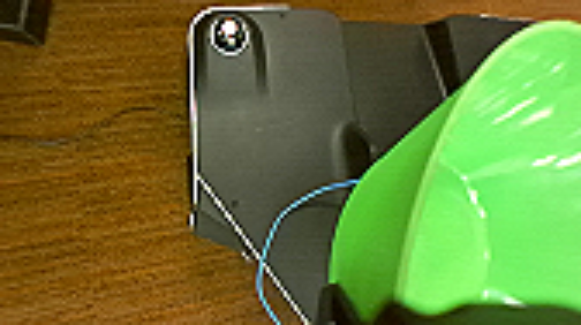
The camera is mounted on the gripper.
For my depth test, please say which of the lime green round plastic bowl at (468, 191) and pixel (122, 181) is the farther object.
pixel (122, 181)

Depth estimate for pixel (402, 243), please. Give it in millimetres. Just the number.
107

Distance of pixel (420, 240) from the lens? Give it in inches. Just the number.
6.7

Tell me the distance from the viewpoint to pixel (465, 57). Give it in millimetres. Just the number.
522

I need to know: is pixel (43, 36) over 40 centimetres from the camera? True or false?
true

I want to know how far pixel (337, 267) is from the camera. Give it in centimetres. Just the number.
14.7

